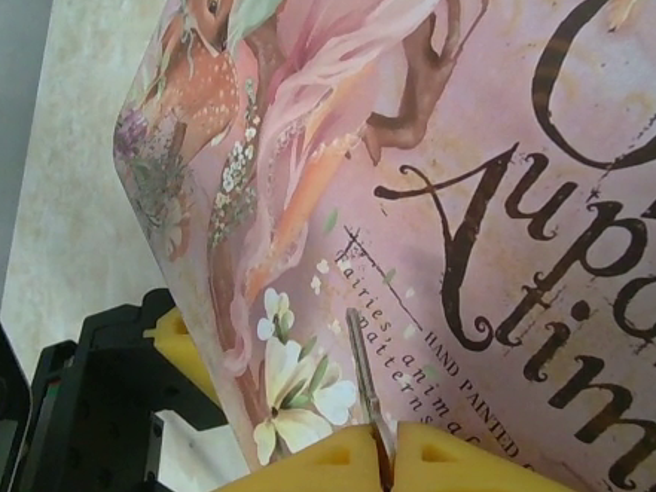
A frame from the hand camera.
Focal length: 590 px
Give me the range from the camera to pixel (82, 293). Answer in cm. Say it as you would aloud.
Forty-five centimetres.

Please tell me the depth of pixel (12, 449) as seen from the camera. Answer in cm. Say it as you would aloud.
Sixteen centimetres.

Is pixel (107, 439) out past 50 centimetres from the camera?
No.

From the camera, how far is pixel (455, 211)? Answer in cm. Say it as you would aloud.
Ten centimetres.

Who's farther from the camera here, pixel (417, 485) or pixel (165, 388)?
Pixel (165, 388).

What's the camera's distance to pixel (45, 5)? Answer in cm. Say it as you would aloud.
Sixty-two centimetres.

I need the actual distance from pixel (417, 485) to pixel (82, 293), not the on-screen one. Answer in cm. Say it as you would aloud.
Forty-two centimetres.

